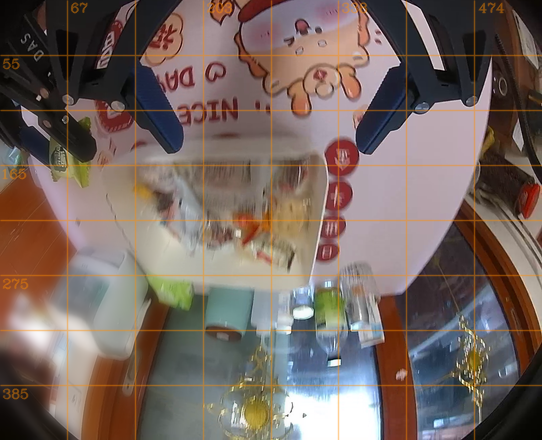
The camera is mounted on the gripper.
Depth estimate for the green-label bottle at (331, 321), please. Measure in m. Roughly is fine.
about 0.39 m
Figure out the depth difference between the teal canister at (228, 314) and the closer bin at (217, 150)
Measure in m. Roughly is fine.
about 0.19 m
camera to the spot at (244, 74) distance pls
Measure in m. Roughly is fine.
about 0.23 m
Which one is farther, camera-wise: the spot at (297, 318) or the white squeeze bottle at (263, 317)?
the spot at (297, 318)
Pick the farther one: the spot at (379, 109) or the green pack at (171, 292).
the green pack at (171, 292)
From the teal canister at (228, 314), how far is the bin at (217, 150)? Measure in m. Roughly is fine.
about 0.36 m
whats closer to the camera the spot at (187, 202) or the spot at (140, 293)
the spot at (187, 202)
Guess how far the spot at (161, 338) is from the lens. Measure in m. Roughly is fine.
about 0.45 m
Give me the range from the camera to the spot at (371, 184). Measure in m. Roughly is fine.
about 0.31 m
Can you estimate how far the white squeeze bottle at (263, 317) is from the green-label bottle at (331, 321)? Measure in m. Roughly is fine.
about 0.15 m
